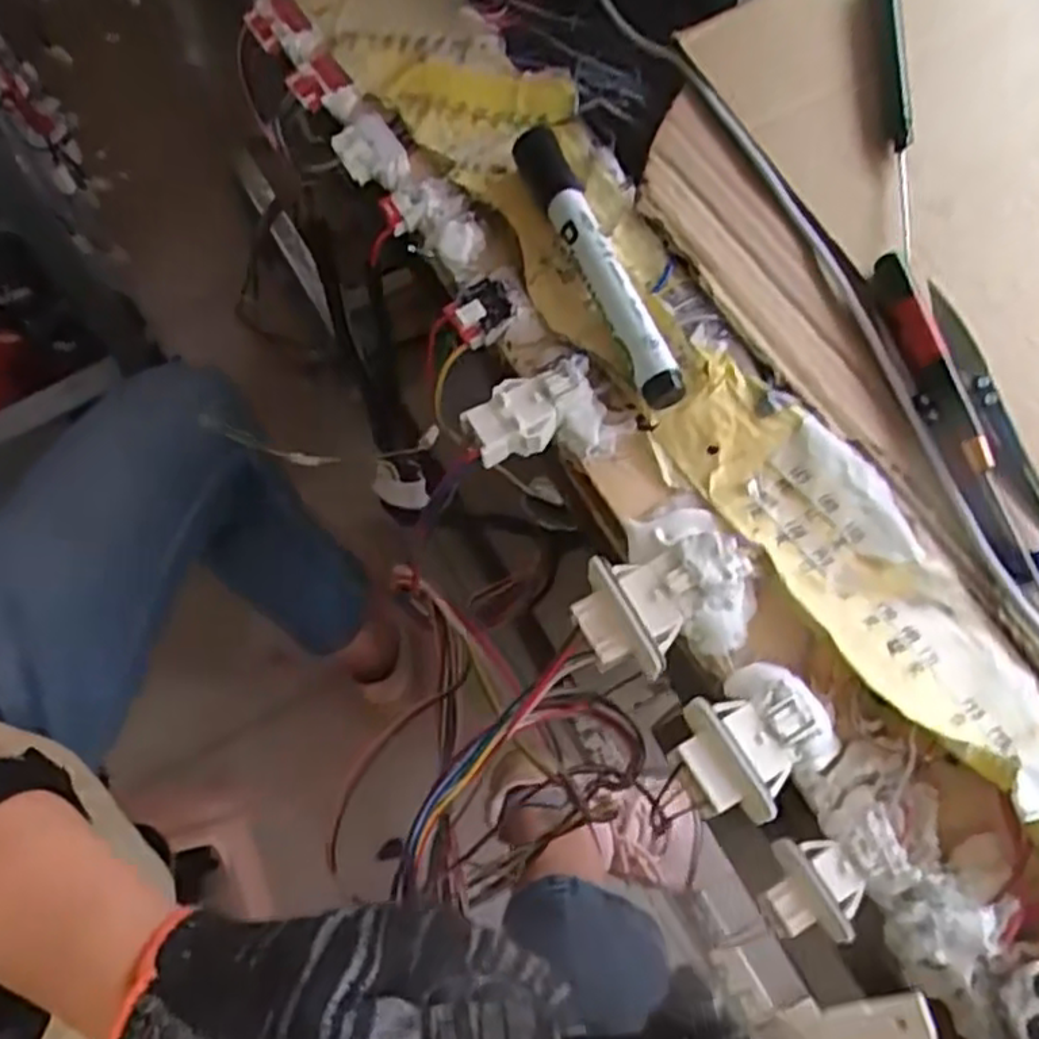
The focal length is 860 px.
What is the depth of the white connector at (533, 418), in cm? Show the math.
Opposite edges: (478, 450), (603, 406)
Real size across the line of sight ≈ 4.8 cm
Size in pixels = sqrt((603 - 478)^2 + (450 - 406)^2) = 133 px
Depth = focal length * real size / size in pixels = 860 * 4.8 / 133 = 31.0 cm
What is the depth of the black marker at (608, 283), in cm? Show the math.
Opposite edges: (525, 131), (672, 405)
Real size across the line of sight ≈ 12.1 cm
Size in pixels = sqrt((672 - 525)^2 + (405 - 131)^2) = 311 px
Depth = focal length * real size / size in pixels = 860 * 12.1 / 311 = 33.5 cm
